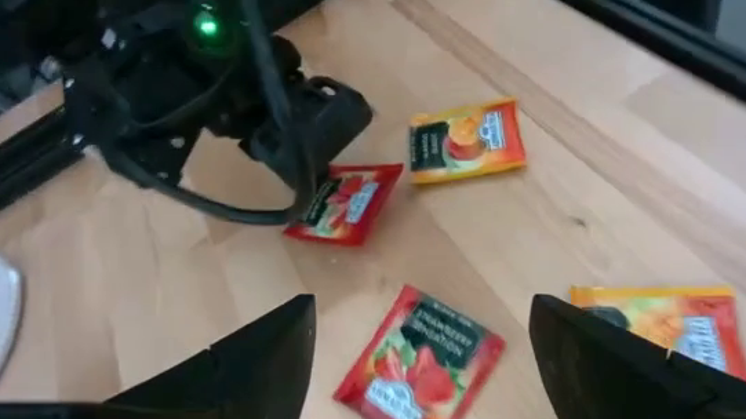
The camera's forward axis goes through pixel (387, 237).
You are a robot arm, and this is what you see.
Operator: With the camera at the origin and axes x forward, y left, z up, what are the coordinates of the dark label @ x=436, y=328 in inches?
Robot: (9.7, -1.1, -2.0)
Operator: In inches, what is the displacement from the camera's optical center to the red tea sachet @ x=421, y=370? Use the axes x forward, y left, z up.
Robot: (9.3, -0.7, -2.8)
